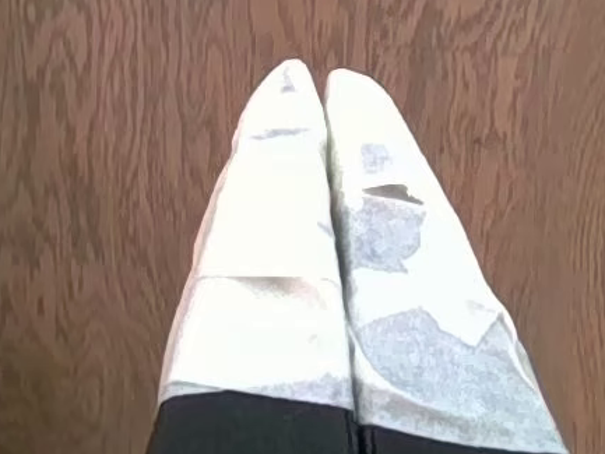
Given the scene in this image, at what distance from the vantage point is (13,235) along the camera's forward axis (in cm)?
62.8

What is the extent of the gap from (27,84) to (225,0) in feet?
0.509

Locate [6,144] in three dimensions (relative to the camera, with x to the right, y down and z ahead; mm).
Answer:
(-212, -59, 626)

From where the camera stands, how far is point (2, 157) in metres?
0.626

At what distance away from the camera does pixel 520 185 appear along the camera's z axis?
666 mm

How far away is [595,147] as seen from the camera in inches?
26.46

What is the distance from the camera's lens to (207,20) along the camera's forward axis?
2.099ft

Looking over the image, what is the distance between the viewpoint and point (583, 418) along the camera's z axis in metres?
0.677

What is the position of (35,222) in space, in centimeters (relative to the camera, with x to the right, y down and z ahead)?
(-19.0, -0.3, 63.0)

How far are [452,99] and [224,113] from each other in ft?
0.544

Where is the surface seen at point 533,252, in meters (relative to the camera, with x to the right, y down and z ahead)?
(0.165, 0.016, 0.669)

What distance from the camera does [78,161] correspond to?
2.073 feet

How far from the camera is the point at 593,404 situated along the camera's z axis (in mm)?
679

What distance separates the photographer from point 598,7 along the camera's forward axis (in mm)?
670
